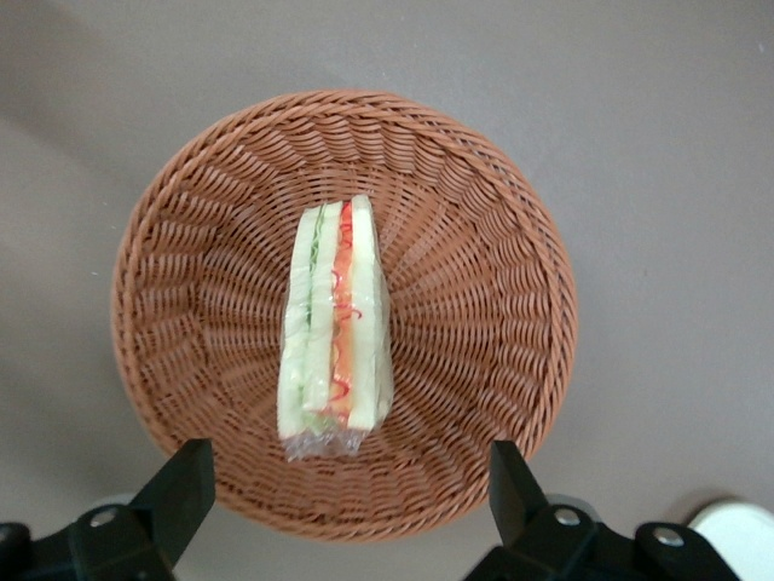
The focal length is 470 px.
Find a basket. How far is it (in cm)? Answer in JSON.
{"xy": [495, 301], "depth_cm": 32.8}
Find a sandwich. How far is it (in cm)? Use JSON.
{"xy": [334, 327], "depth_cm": 24.7}
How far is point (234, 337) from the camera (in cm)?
33.9
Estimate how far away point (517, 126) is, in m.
0.317
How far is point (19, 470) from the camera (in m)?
0.381
